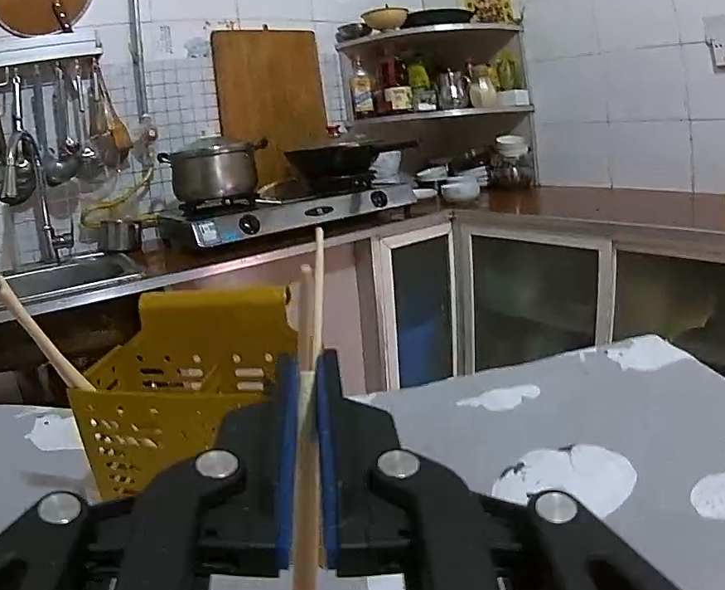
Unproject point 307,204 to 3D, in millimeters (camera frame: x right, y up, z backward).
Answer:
(-146, 242, -1355)

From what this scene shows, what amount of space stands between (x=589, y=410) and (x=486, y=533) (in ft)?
1.345

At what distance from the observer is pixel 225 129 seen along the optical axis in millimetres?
1647

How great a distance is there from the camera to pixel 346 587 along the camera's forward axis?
0.903 feet

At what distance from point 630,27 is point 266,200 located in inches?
54.05

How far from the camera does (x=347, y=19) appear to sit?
188.6cm

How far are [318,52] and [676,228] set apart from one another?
1.453 metres

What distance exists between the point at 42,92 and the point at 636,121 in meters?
1.956

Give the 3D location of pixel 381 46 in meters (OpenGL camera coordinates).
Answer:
(0.092, 0.961, -1.828)

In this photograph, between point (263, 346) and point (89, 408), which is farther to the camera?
point (263, 346)

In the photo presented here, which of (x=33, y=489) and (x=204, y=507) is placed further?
(x=33, y=489)

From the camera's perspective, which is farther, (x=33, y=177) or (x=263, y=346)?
(x=33, y=177)

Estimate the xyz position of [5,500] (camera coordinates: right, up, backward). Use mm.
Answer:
(-288, -185, -327)

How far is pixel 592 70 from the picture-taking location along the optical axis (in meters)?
1.590

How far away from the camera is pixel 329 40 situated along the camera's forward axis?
72.95 inches

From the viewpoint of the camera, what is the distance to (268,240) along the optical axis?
1293mm

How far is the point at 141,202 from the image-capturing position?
1.522 m

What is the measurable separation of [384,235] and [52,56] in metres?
1.131

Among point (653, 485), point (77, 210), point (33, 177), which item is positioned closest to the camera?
point (653, 485)

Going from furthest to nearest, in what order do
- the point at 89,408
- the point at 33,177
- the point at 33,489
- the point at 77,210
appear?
the point at 77,210 > the point at 33,177 > the point at 33,489 > the point at 89,408

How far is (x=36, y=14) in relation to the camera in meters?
1.177

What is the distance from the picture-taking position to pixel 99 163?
1.369 meters

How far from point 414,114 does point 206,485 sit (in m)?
1.861
